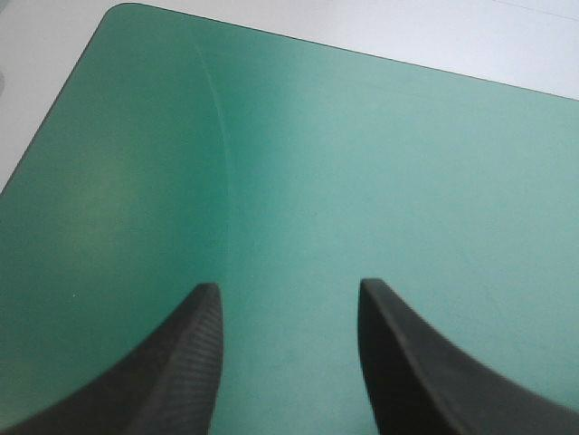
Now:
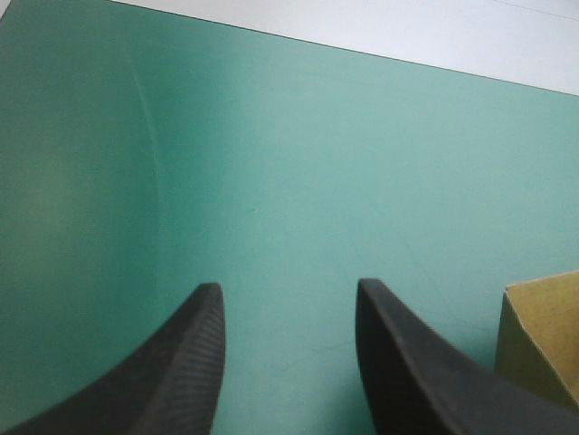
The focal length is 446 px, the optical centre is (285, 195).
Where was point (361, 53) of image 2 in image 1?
[426, 68]
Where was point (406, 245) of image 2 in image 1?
[466, 258]
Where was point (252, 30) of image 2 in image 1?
[320, 44]
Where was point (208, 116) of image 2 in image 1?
[276, 124]
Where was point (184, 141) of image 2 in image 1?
[253, 146]
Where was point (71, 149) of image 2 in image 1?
[154, 149]
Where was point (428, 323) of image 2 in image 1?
[486, 337]
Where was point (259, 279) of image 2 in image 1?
[319, 280]
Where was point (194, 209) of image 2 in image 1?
[260, 210]
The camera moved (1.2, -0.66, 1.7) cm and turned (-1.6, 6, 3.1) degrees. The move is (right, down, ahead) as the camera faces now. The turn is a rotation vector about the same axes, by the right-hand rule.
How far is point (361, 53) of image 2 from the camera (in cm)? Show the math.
Match in image 1: (426, 68)
Lens distortion: small
With the camera's turn undone = (426, 68) rotated by (1.6, -6, -3.1) degrees = (370, 52)
Shift in x = 370 - 361 = 9 px, too small to triangulate
Estimated depth: about 48.2 cm
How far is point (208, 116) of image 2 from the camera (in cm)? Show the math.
Match in image 1: (276, 124)
Lens distortion: small
With the camera's turn undone = (276, 124) rotated by (1.6, -6, -3.1) degrees = (225, 112)
Shift in x = 225 - 208 = 17 px
Pixels from centre = 225 - 285 = -60 px
Depth = (focal length * move right - pixels from centre * move ahead) / shift = (446 * 1.2 - (-60) * 1.7) / 17 = (535.2 - (-102)) / 17 = 637.2 / 17 = 37.5 cm
